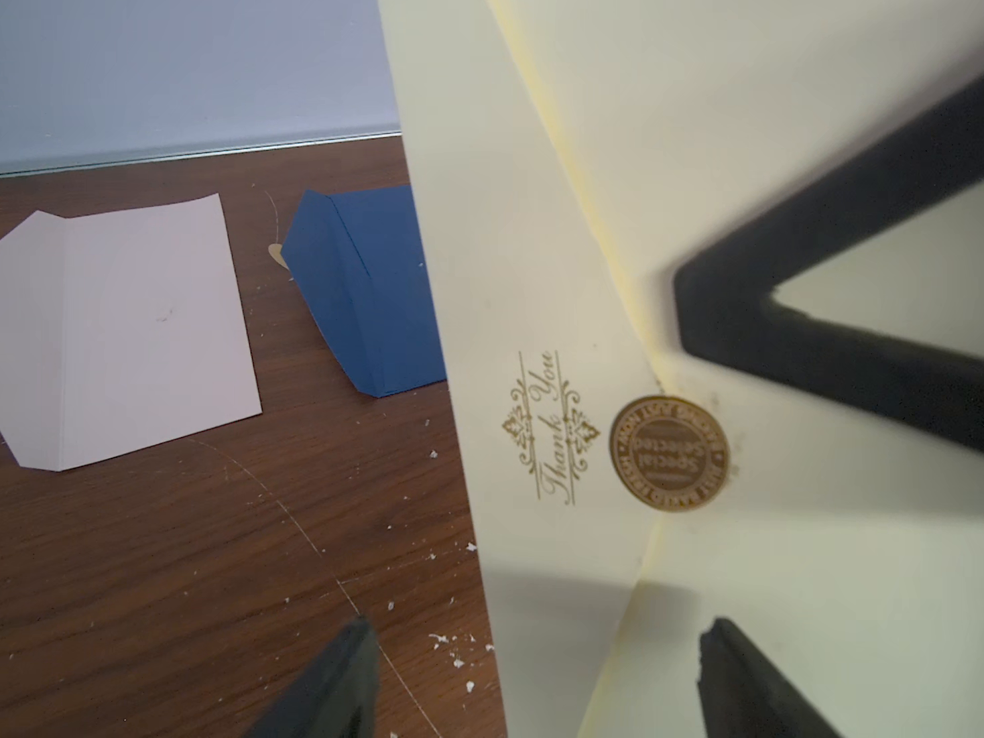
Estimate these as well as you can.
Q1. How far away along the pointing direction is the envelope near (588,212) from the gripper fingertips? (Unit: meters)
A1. 0.030 meters.

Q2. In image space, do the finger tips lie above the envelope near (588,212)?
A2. No.

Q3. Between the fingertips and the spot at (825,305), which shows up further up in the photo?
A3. The spot at (825,305).

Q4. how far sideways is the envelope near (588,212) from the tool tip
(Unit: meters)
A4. Right: 0.010 meters.

